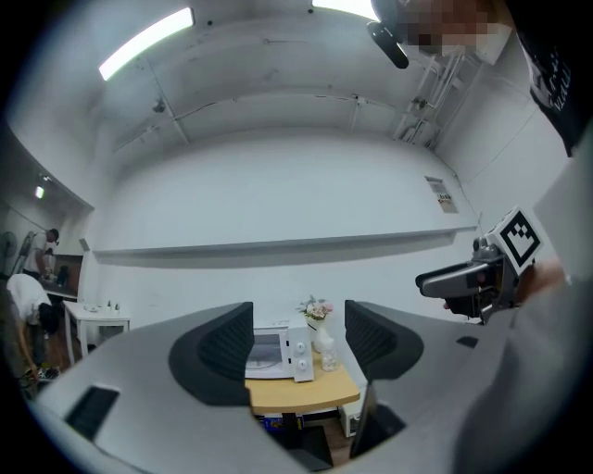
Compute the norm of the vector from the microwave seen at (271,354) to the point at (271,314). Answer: roughly 32.8 centimetres
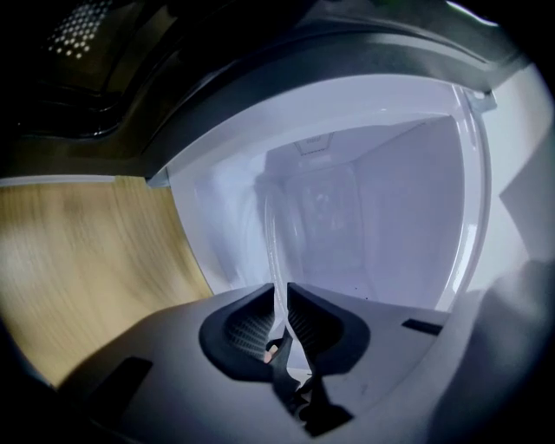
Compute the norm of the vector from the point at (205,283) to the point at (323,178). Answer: roughly 30.2 centimetres
